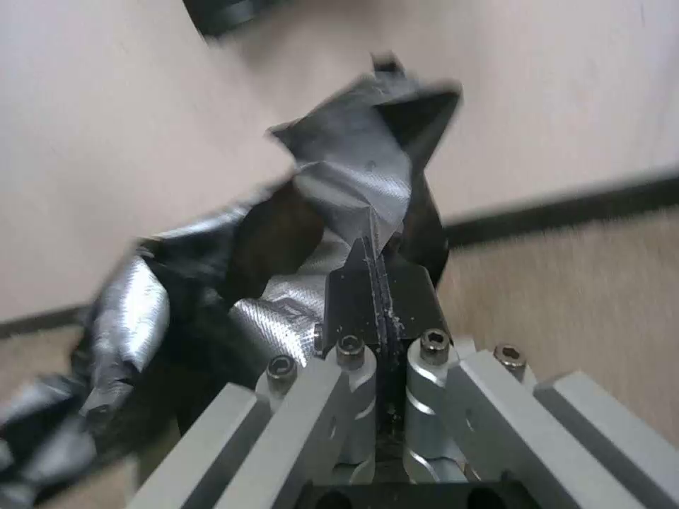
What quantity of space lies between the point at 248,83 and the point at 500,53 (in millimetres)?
370

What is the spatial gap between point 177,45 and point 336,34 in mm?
245

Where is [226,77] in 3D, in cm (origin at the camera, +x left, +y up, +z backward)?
(17.7, 20.9, -53.5)

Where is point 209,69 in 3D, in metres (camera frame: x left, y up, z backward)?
(0.203, 0.216, -0.532)

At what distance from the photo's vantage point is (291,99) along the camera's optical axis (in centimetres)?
54.1

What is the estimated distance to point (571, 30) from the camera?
43.4 centimetres

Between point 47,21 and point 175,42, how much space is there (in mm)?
198

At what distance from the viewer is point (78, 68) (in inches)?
21.91

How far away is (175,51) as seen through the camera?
523 millimetres

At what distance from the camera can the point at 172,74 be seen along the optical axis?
0.543 m

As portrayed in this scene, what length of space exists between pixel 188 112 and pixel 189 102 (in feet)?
0.049

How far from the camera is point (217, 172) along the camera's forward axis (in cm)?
63.3

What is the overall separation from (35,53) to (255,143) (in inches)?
14.27

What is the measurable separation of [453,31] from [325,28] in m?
0.174

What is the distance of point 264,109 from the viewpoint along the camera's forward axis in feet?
1.830

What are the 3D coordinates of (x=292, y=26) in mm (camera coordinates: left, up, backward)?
(66, 243, -484)

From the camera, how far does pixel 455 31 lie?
458 mm

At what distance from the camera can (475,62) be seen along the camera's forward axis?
1.556 feet
